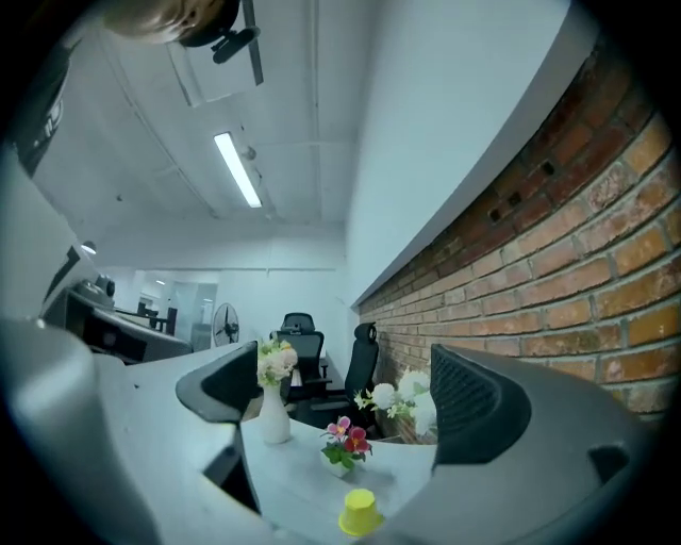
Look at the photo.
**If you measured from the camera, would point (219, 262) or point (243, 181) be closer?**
point (243, 181)

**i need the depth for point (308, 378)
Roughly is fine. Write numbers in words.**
one hundred thirty-three centimetres

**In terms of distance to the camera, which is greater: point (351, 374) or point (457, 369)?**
point (351, 374)

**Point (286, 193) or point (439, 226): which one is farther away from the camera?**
point (286, 193)

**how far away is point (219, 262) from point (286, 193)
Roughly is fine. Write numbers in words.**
one hundred ninety-five centimetres

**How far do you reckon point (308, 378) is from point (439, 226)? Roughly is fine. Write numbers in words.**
one hundred fifty-eight centimetres

